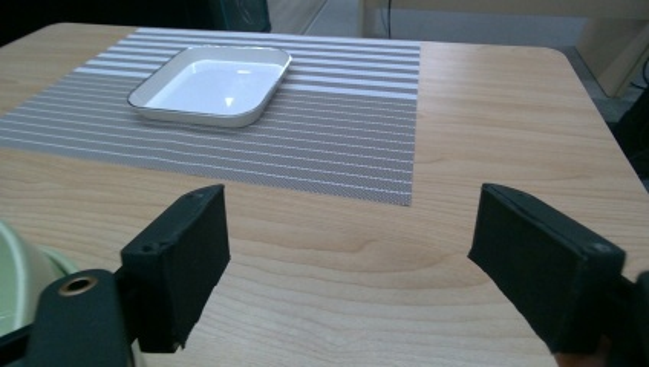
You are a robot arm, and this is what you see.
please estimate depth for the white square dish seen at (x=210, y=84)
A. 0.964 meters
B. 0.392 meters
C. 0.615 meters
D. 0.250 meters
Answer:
B
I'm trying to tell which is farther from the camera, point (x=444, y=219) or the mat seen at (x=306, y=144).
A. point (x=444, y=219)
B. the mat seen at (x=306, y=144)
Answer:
B
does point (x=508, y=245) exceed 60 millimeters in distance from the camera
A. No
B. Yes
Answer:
B
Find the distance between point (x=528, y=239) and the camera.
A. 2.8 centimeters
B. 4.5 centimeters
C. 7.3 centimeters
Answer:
C
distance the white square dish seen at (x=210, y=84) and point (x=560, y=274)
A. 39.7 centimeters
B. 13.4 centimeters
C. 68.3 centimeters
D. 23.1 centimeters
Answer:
A
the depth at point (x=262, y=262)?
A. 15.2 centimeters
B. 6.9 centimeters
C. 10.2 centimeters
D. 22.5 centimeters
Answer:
D
